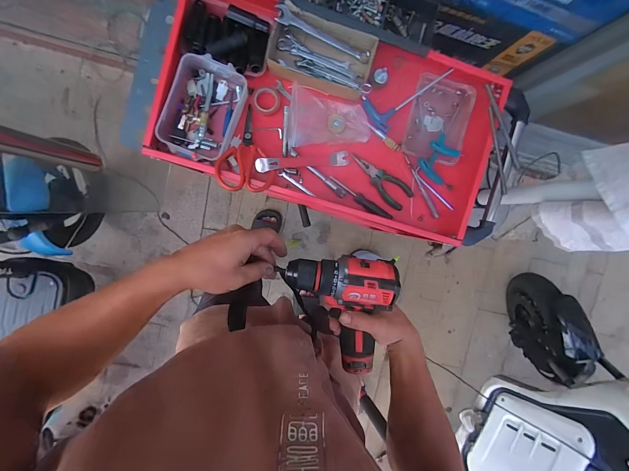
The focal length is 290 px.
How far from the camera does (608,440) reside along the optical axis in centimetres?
75.2

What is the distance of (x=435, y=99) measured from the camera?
63.5 cm

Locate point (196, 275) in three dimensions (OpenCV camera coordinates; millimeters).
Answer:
(-126, 43, 315)

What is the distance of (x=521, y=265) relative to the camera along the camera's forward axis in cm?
144.7

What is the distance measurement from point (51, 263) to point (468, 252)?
1.651 meters

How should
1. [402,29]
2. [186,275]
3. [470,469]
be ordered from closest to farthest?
[186,275], [402,29], [470,469]

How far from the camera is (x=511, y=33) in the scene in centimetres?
72.9

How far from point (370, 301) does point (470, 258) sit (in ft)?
3.886

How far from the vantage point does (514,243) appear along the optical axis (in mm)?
1291

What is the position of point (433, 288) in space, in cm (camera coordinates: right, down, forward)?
(54.7, 24.6, 135.8)

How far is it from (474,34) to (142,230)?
1.329 m

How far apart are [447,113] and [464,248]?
2.888 ft

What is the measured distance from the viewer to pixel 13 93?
110.5 centimetres

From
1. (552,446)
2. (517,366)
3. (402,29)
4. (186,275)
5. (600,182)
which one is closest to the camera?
(186,275)

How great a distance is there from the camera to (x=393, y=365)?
42.4cm

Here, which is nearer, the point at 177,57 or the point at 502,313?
the point at 177,57

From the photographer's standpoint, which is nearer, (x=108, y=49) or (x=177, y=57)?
(x=177, y=57)

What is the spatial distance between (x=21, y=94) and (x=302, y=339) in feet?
4.816

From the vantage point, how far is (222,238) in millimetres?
333

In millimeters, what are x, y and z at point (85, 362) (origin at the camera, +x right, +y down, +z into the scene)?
(-227, 126, 292)

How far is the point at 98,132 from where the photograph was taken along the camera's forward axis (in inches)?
45.85

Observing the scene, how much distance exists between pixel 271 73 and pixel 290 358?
53.5 centimetres

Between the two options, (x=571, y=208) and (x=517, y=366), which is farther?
(x=517, y=366)
